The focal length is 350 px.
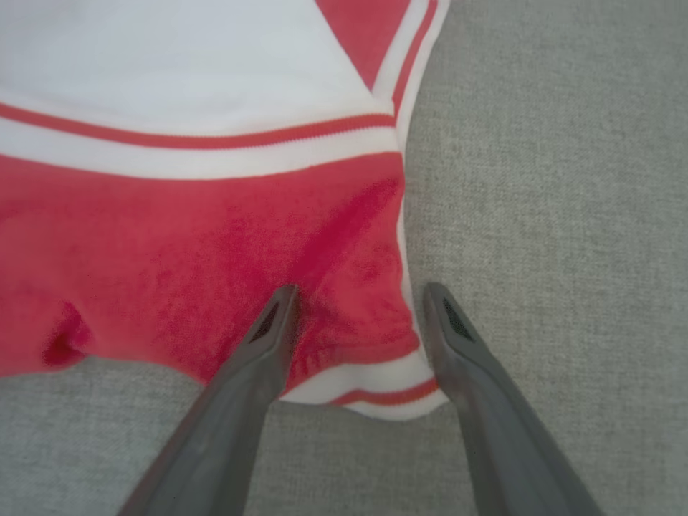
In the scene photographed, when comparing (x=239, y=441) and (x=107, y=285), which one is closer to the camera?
(x=239, y=441)

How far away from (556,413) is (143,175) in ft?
0.484

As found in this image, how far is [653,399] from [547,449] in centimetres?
7.5

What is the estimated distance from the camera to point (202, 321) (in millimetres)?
105

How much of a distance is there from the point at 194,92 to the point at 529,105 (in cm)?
11.7

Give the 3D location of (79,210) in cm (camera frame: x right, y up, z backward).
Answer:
(-8.0, 1.4, -11.3)

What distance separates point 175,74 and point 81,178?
4.7cm

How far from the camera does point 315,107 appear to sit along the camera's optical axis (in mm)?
121

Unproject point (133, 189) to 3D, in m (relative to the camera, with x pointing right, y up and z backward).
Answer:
(-0.065, 0.021, -0.116)

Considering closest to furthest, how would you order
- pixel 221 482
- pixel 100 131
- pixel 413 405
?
pixel 221 482, pixel 413 405, pixel 100 131

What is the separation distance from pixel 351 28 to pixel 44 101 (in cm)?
10.8

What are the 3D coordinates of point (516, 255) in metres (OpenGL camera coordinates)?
(0.056, 0.001, -0.110)

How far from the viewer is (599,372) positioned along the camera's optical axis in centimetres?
9.9

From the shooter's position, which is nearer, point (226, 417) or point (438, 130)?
point (226, 417)

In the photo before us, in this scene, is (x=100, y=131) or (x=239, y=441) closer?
(x=239, y=441)

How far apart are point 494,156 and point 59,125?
14.4 cm

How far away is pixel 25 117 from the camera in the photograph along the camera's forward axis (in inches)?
4.83

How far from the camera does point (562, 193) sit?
0.379 ft

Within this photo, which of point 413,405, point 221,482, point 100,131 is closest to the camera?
point 221,482

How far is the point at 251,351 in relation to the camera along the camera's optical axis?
0.083m

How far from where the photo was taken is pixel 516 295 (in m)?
0.106

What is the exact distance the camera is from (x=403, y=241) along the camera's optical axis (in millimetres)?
109

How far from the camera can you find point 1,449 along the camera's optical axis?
0.101 meters
